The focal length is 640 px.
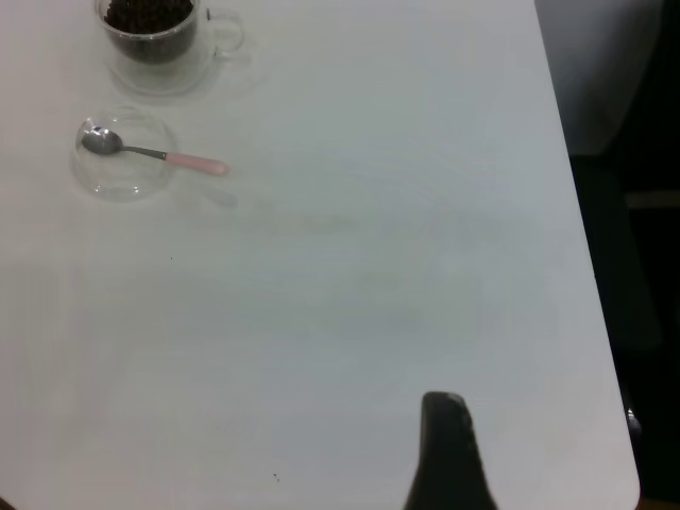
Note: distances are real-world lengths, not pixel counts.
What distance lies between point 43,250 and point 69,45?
0.218 meters

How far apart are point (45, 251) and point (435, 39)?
1.335 feet

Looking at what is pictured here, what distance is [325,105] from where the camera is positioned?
59.1 centimetres

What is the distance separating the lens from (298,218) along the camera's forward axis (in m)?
0.534

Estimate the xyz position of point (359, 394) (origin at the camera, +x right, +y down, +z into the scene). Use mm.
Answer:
(18, 97, 467)

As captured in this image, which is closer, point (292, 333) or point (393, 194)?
point (292, 333)

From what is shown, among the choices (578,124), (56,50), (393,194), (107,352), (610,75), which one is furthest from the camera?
(578,124)

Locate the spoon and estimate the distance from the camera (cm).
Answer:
(159, 154), 55.3 cm

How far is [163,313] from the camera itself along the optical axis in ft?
1.600

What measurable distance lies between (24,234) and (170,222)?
0.111 m

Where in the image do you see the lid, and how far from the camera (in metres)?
(117,186), 0.537 metres

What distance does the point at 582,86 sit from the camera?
3.261 feet

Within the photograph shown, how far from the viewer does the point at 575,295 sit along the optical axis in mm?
515

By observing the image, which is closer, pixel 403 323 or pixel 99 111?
pixel 403 323

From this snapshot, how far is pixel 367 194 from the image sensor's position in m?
0.549

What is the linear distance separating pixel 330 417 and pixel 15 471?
0.211 meters

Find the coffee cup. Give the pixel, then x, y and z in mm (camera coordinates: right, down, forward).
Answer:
[154, 32], at (-155, -197, 561)

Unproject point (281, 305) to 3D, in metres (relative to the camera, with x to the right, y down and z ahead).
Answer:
(-0.041, 0.034, 0.497)

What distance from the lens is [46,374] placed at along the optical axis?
1.513ft

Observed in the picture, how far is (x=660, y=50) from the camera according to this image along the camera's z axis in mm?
793
